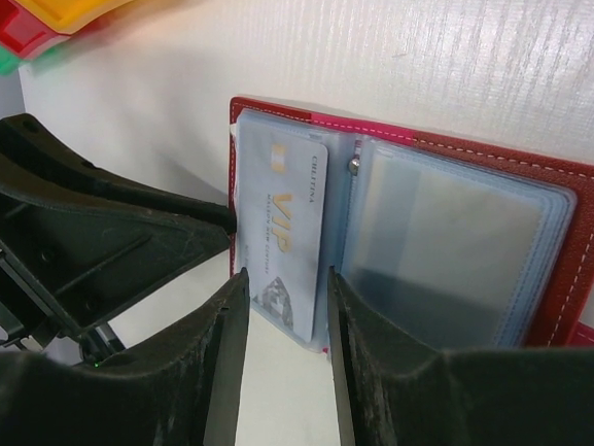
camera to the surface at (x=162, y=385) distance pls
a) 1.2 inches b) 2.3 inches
b
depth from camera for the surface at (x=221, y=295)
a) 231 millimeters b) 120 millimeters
b
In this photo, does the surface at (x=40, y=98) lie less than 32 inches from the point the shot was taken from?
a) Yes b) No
a
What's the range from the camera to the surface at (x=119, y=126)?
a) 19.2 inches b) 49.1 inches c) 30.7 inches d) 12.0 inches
d
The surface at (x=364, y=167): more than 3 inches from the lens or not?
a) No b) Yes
b
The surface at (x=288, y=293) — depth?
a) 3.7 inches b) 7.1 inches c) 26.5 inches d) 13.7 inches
b
